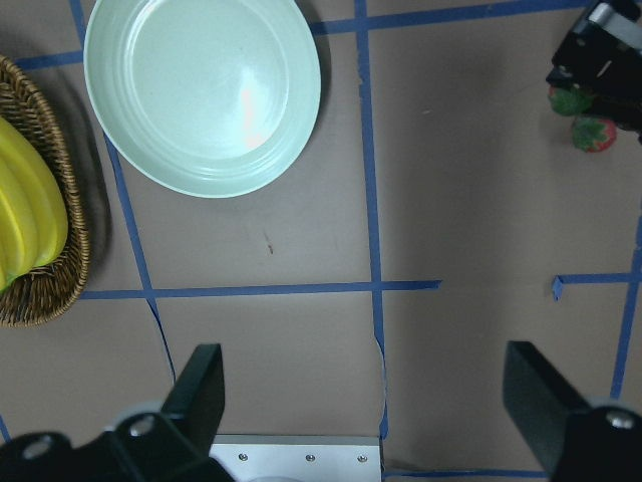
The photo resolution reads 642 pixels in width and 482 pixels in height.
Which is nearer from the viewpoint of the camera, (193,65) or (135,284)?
(193,65)

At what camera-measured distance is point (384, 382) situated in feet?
1.64

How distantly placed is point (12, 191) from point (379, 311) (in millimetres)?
342

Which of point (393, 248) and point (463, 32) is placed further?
point (393, 248)

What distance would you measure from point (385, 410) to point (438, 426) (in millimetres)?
62

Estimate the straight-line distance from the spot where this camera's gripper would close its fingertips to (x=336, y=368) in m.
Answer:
0.36

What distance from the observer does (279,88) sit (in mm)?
393

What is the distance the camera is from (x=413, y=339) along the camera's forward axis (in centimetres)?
47.9

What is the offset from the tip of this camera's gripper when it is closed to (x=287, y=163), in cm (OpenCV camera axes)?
(-4.7, -10.4, 24.1)

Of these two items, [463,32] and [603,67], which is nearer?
[603,67]

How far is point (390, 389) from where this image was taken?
504 millimetres

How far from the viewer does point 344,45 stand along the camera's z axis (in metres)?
0.38

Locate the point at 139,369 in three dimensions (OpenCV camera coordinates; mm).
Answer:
(-213, 146, 527)

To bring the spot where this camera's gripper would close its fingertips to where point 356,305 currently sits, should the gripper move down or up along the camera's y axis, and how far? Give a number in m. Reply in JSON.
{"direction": "down", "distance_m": 0.028}

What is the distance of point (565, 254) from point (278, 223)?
0.27 meters

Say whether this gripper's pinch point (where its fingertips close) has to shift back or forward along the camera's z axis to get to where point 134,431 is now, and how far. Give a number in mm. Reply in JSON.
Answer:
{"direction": "back", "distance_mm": 64}

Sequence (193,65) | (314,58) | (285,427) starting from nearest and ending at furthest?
(314,58)
(193,65)
(285,427)

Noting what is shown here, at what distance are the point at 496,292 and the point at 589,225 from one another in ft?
0.33

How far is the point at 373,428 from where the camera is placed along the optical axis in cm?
52.6

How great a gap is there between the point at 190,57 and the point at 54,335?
1.139 feet

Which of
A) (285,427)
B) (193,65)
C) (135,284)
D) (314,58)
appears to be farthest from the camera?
(285,427)

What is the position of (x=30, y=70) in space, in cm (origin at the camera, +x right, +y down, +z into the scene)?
(-26.6, -15.0, 41.5)

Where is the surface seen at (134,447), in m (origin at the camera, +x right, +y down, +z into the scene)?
(-0.038, 0.041, 0.092)

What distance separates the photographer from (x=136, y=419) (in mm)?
99

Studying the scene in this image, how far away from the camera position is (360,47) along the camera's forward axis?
0.38 m

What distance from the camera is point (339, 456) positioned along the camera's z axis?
1.762ft

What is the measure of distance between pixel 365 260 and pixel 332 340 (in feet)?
0.32
